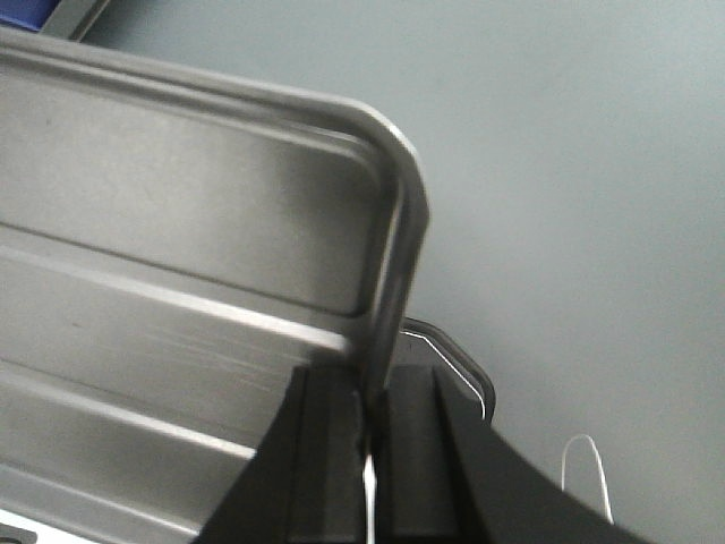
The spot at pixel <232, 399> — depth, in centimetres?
13.4
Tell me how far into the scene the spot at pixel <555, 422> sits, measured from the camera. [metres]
1.125
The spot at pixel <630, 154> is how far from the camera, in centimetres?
89.3
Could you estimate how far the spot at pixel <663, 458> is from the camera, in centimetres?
93.2
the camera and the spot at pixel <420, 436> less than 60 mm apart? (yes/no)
No
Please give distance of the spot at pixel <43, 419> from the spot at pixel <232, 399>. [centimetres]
5.6
